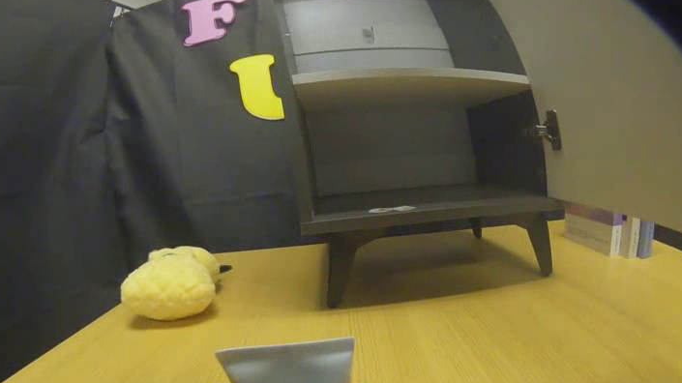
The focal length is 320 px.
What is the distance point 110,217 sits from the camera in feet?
2.600

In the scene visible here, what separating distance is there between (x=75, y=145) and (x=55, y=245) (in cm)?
36.7

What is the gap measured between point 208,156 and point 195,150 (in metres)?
0.048

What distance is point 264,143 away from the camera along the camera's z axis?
85.1 centimetres

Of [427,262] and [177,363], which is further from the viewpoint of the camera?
[427,262]

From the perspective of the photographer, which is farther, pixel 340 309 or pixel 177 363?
pixel 340 309

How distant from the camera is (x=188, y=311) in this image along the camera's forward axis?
13.76 inches

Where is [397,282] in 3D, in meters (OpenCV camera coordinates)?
(0.085, 0.148, 0.438)

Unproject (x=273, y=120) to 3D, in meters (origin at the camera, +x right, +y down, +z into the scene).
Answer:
(-0.180, -0.234, 0.859)

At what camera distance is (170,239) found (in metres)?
0.836

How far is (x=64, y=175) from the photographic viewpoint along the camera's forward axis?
26.21 inches

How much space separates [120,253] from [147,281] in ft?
1.985

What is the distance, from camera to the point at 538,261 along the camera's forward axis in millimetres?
377

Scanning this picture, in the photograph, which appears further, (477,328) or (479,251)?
(479,251)

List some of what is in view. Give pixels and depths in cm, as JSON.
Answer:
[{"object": "yellow sponge", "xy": [169, 283], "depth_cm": 34.6}, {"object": "cabinet", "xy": [401, 90], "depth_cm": 44.0}, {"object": "bench", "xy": [537, 351], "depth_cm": 21.3}]

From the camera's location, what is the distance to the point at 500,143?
50.3 cm

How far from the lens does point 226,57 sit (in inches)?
34.95

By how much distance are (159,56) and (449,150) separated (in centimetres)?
101.3
